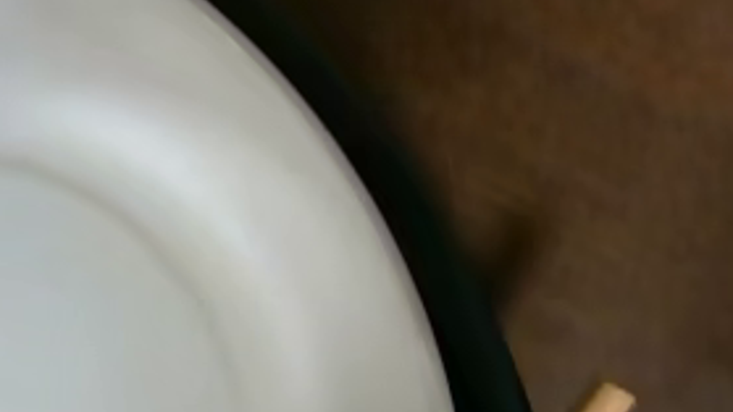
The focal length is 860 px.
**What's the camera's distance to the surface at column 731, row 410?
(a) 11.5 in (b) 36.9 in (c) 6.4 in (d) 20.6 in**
c

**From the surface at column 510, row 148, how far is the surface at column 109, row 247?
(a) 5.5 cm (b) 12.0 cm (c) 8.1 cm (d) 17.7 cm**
c

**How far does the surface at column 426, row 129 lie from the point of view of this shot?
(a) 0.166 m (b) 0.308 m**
a

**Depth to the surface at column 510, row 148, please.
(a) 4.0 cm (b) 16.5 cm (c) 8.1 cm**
b

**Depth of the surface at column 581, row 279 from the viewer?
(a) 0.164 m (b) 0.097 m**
a

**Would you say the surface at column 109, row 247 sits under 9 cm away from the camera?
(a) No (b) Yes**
a

